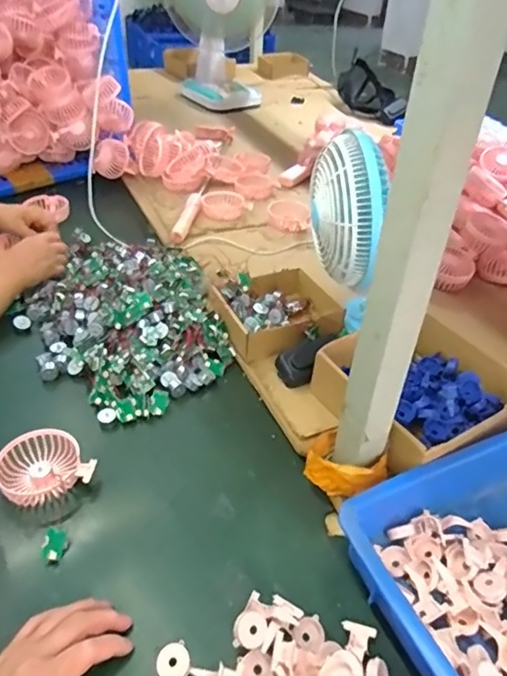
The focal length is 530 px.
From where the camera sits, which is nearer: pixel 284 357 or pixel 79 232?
pixel 284 357

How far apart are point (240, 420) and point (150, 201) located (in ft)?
2.119

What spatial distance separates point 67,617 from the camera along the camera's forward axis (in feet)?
1.592

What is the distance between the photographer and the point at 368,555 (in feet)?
1.704

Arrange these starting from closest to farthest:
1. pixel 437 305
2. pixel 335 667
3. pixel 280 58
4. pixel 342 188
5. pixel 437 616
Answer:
pixel 335 667
pixel 437 616
pixel 342 188
pixel 437 305
pixel 280 58

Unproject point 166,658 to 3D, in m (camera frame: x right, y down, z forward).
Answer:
(-0.075, 0.277, 0.478)

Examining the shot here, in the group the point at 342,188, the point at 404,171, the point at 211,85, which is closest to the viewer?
the point at 404,171

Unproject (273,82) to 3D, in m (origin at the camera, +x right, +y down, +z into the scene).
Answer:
(0.074, -0.922, 1.873)

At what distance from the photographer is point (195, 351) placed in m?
0.773

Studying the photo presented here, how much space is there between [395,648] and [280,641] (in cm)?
10.7

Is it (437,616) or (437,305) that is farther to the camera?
(437,305)

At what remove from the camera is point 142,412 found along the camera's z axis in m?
0.703

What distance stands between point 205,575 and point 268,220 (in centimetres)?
72.1

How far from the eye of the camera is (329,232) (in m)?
0.659

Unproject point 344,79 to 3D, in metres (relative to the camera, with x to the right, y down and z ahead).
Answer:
(0.295, -0.837, 1.674)

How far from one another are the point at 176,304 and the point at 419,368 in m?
0.366

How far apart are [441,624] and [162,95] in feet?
5.489

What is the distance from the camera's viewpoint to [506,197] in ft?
3.384

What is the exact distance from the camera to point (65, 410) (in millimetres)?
721

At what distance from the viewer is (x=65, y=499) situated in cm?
60.6

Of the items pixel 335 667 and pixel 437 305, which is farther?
pixel 437 305

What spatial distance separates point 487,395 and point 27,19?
118.1cm

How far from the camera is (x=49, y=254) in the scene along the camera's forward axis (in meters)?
0.880
